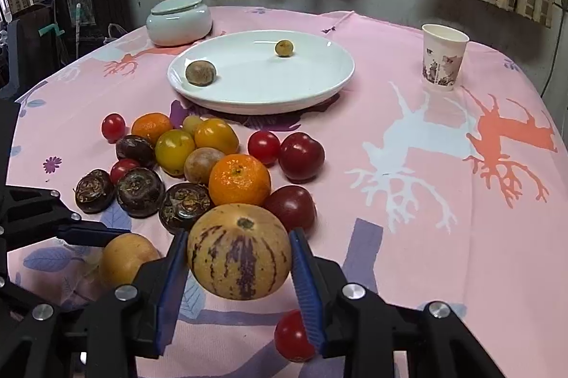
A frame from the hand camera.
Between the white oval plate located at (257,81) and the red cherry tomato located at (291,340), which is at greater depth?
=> The more distant is the white oval plate.
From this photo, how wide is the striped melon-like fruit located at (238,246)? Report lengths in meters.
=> Around 0.037 m across.
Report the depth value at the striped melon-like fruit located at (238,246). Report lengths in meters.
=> I'd say 0.097 m.
